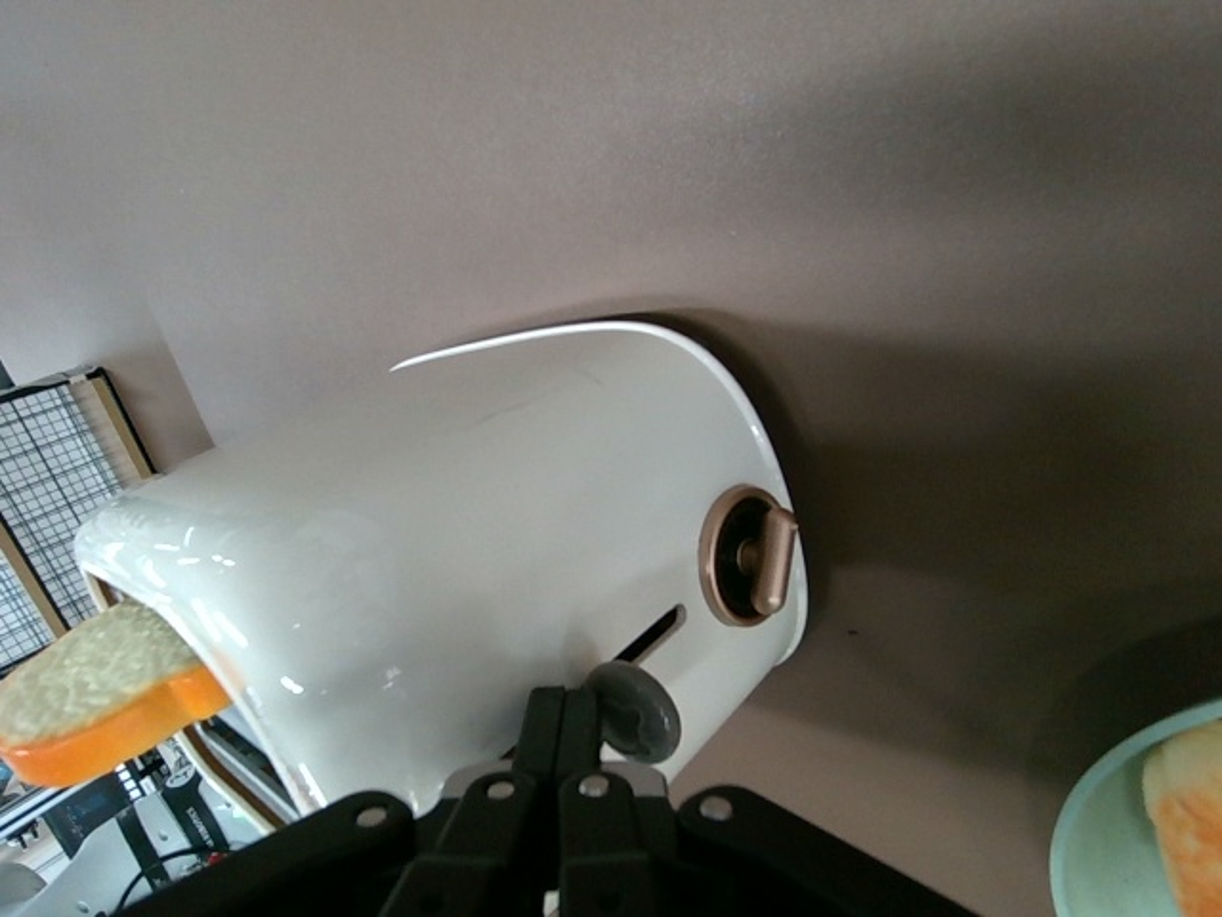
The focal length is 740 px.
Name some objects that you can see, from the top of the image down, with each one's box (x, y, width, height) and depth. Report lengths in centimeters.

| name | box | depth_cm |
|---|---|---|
| white toaster | [76, 321, 732, 493] | 14.8 |
| orange toy bread slice | [0, 600, 229, 187] | 19.3 |
| light green plate | [1050, 701, 172, 216] | 20.4 |

